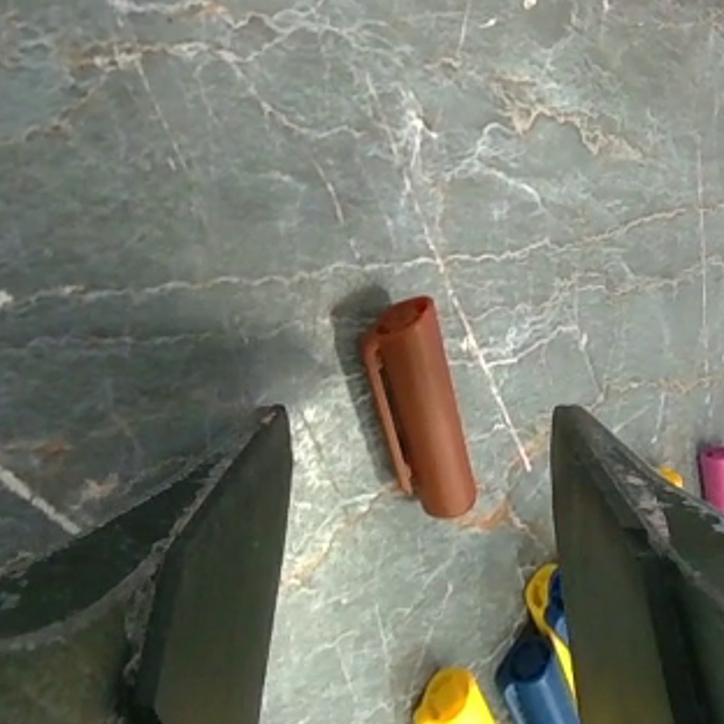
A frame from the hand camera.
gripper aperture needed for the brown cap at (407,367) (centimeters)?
1.4 cm
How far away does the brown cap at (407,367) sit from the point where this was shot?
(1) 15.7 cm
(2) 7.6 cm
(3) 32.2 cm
1
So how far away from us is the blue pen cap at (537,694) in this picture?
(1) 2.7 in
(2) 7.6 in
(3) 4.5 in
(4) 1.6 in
2
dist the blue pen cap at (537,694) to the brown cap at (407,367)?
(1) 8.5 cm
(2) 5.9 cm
1
